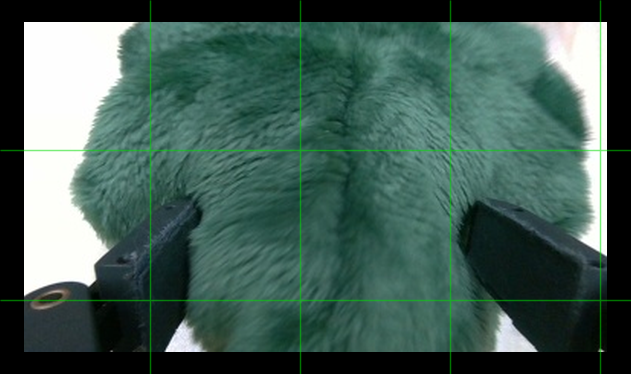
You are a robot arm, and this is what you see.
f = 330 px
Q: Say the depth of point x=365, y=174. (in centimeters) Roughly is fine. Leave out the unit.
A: 8
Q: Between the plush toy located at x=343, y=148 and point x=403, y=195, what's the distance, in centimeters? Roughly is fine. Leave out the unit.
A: 2
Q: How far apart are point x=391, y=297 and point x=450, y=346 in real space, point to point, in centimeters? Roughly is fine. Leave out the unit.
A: 2
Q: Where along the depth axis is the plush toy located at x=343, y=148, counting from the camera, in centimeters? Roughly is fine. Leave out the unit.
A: 9
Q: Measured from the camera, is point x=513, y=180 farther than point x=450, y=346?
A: Yes.
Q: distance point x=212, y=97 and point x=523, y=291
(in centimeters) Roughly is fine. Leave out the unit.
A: 9
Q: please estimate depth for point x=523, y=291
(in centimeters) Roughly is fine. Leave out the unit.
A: 8
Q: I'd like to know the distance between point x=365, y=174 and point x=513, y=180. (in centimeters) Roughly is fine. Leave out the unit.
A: 5
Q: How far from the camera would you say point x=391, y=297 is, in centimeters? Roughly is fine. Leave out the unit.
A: 7
